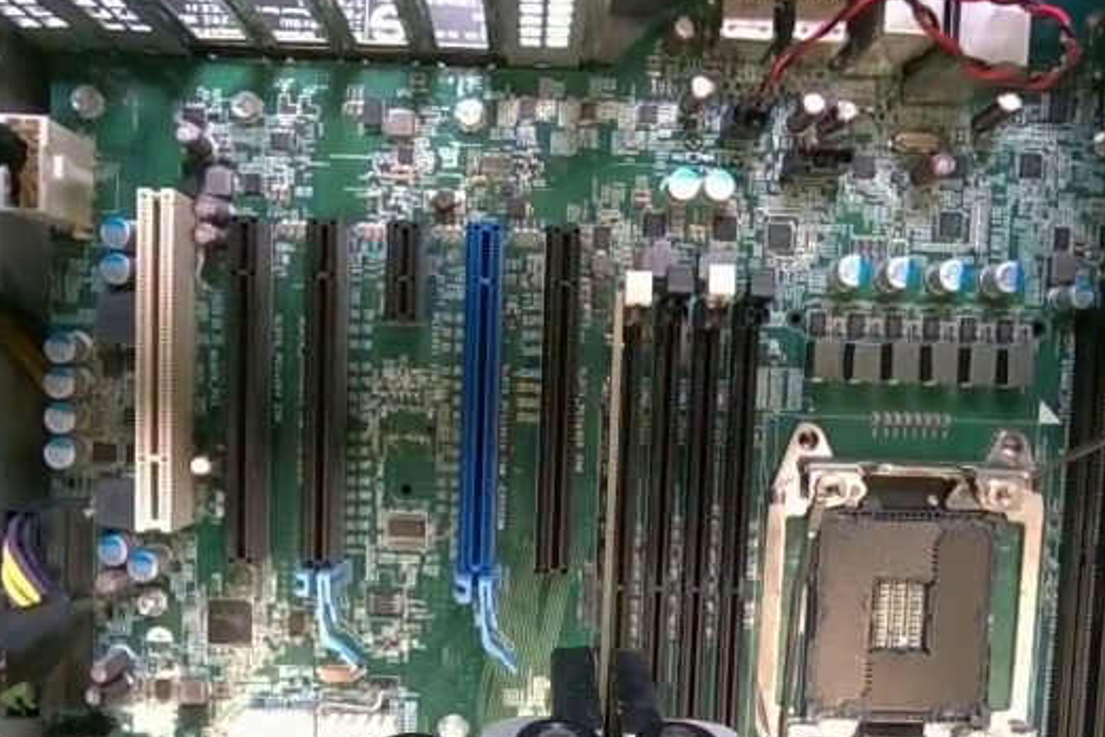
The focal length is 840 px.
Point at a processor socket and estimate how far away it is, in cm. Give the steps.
Position in the image: (894, 598)
Edge pixels: (763, 588), (1036, 600)
Size in pixels = √((1036 − 763)² + (600 − 588)²) = 273 px
Actual size ≈ 7.6 cm
Depth = focal length × actual size / size in pixels = 840 × 7.6 / 273 = 23.4 cm
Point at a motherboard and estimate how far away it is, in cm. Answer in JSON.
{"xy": [409, 452], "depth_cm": 22.1}
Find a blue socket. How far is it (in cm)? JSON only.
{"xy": [481, 407], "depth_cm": 21.5}
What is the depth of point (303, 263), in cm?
21.7
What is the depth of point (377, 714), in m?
0.221
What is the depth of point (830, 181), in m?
0.218
